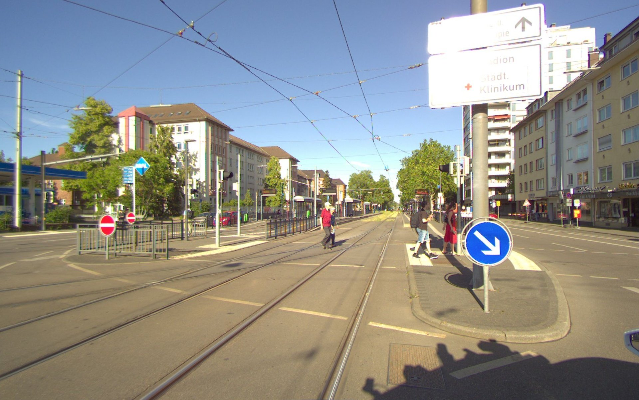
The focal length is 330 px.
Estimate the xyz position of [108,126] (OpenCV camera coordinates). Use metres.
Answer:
(-36.62, -12.57, 56.28)

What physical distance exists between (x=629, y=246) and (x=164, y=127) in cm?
5668

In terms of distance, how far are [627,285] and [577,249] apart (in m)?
6.32

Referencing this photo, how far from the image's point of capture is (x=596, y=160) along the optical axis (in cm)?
3184

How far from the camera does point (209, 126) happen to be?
61.1 metres

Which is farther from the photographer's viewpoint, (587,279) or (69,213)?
(69,213)

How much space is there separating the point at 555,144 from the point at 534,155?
24.1 ft

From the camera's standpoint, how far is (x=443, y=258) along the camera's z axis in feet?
29.7

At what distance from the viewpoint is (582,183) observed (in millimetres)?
35372

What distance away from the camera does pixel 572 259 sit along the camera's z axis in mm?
9193

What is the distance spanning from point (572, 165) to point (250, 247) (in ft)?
128

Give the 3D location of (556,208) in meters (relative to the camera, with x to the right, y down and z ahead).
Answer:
(28.98, 0.70, 40.53)

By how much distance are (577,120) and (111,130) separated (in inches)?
2628

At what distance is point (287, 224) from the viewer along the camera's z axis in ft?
62.2

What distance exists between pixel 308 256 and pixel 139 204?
43.5 m

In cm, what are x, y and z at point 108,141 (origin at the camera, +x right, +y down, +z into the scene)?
(-3583, -986, 5499)

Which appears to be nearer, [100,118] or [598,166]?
[598,166]

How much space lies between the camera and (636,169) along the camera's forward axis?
87.4ft

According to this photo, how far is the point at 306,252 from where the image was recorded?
36.0ft

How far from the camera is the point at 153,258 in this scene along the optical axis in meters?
9.48

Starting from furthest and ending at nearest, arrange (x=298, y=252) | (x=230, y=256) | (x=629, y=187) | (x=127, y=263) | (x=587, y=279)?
(x=629, y=187)
(x=298, y=252)
(x=230, y=256)
(x=127, y=263)
(x=587, y=279)

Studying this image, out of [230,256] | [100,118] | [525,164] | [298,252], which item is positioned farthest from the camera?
[100,118]

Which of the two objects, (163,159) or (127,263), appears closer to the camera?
(127,263)
